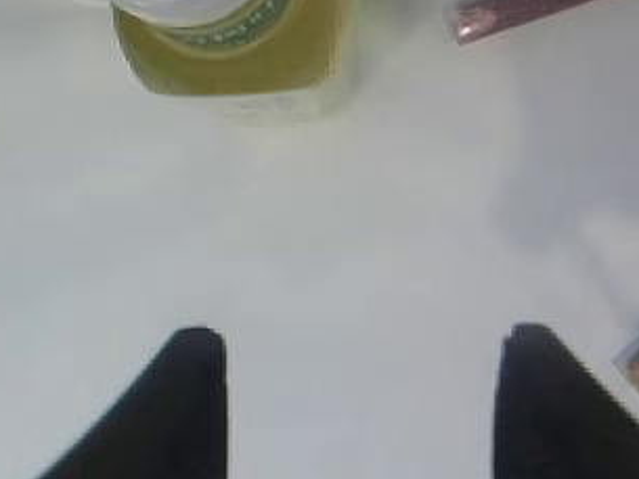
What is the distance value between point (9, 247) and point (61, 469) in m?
0.331

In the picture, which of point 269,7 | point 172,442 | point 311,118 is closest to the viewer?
point 172,442

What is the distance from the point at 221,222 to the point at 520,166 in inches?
4.62

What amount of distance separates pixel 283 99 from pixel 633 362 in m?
0.175

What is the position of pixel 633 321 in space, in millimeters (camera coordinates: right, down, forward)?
(118, 30, 392)

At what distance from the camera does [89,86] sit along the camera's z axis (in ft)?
1.317

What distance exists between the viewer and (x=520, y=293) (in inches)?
15.51

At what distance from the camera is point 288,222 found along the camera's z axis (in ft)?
1.308

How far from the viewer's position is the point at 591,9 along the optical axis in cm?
38.7

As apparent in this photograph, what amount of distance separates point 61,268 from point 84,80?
74 mm

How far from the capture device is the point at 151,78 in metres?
0.272

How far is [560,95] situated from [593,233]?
0.177ft

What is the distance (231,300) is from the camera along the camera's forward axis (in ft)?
1.317

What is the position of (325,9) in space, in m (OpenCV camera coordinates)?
(0.002, -0.060, 0.262)

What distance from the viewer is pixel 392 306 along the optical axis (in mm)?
397

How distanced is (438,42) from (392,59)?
19 mm

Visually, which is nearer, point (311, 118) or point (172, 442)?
point (172, 442)

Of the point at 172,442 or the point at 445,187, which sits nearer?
the point at 172,442

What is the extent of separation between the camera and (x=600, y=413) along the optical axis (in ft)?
0.321

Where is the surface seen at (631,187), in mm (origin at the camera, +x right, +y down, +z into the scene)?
(118, -20, 389)

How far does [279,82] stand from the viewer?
269 millimetres

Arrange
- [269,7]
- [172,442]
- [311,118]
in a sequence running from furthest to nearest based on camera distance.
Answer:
1. [311,118]
2. [269,7]
3. [172,442]
